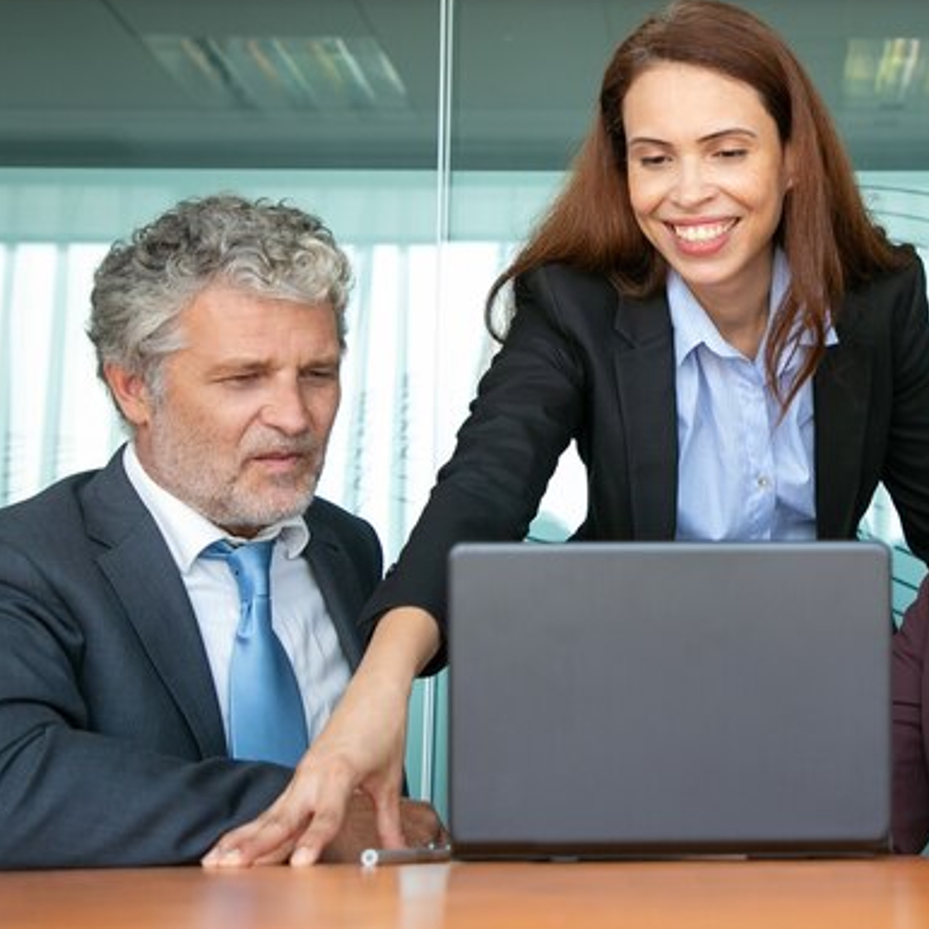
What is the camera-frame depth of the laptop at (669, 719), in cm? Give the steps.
Edge pixels: (449, 700), (890, 700)
Physical size parallel to the image plane: about 32.9 cm
Apparent size = 890 - 449 = 441 px
Focal length: about 1990 px
Distance from the camera = focal length * physical size / apparent size = 1990 * 32.9 / 441 = 148.5 cm
